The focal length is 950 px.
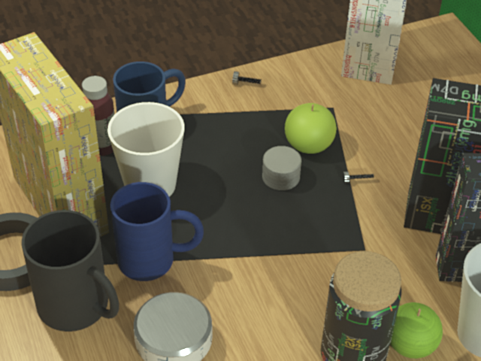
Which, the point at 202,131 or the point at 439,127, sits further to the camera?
the point at 202,131

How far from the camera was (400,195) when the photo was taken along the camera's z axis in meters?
1.21

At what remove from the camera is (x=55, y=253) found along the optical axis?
107.7 cm

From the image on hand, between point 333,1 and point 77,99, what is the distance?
2033 millimetres

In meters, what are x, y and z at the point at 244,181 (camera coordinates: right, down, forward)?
(0.005, 0.001, 1.221)

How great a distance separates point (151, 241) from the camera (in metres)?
1.06

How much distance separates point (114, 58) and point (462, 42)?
4.856ft

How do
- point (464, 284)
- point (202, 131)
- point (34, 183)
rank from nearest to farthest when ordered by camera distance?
point (464, 284), point (34, 183), point (202, 131)

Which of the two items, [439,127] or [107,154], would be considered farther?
[107,154]

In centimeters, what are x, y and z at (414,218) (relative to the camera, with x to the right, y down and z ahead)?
(21.2, 4.6, 115.7)

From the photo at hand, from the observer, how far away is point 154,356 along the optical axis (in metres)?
1.01

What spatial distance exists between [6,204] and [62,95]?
235mm

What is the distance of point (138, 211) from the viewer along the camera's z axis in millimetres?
1114

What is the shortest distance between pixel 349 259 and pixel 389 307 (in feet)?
0.20

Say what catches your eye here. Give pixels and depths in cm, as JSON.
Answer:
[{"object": "bolt", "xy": [243, 79], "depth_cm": 134.3}, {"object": "box", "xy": [442, 151], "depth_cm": 107.0}]

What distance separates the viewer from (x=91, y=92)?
1.18 meters

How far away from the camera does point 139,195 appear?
1.09 m

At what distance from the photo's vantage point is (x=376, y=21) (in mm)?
1286
